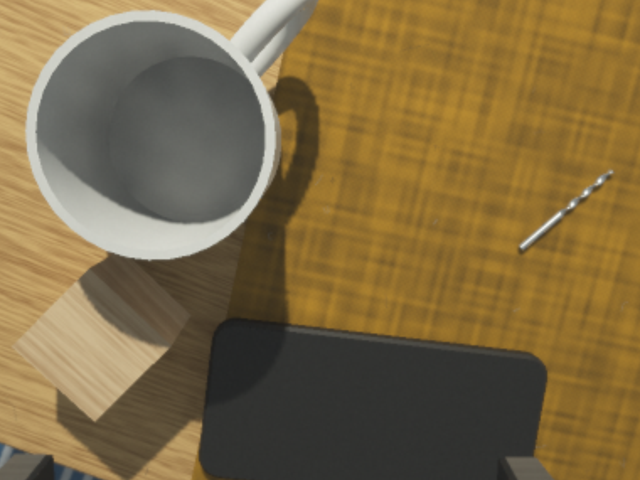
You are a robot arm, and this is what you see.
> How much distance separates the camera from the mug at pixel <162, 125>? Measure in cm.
approx. 25.1 cm
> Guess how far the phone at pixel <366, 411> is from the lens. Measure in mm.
approx. 270 mm
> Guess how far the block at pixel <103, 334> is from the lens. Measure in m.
approx. 0.227 m
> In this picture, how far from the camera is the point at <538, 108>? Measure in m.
approx. 0.260 m
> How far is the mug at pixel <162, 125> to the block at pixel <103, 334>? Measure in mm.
approx. 88 mm
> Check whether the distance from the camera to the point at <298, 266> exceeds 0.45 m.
no
